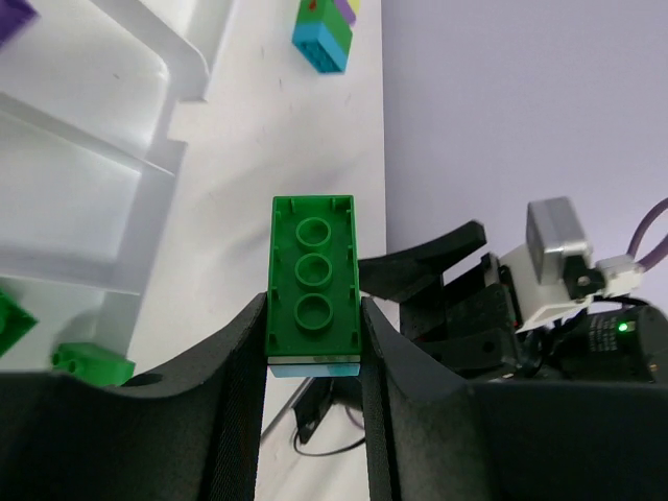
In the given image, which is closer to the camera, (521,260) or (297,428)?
(521,260)

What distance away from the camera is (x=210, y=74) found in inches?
10.64

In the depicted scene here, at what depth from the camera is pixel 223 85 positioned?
13.32 inches

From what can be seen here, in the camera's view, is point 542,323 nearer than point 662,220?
Yes

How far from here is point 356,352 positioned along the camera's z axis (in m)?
0.13

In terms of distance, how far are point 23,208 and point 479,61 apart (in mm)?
581

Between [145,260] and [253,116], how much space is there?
0.593 feet

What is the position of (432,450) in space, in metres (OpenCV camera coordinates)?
(0.013, 0.026, 0.053)

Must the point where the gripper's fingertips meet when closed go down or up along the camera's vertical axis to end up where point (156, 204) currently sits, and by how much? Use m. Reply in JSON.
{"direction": "up", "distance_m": 0.050}

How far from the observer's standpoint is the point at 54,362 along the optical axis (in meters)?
0.24

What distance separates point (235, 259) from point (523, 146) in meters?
0.47

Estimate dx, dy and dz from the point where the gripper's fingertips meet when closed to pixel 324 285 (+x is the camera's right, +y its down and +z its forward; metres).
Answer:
(0.003, -0.007, -0.012)

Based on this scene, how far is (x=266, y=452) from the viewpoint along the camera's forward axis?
0.49 metres

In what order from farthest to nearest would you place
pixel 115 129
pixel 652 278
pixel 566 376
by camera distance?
pixel 652 278 → pixel 566 376 → pixel 115 129

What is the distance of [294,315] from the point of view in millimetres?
129

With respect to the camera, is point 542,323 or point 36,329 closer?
point 36,329

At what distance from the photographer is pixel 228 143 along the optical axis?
0.35m

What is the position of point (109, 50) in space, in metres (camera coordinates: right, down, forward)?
(-0.136, -0.123, 0.246)

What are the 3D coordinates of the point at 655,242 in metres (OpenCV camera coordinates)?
(0.462, -0.015, 0.576)

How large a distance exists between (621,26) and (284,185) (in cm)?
45.6

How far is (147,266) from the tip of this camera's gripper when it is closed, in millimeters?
159

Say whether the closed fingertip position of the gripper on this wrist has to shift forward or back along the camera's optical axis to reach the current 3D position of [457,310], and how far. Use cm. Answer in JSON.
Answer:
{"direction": "forward", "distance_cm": 13.9}

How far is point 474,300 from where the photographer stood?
27.9 cm

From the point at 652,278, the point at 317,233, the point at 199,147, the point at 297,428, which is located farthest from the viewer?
the point at 652,278

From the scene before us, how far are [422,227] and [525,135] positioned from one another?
233 mm

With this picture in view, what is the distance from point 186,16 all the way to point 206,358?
0.29 meters

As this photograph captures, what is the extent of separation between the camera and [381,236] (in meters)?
0.73
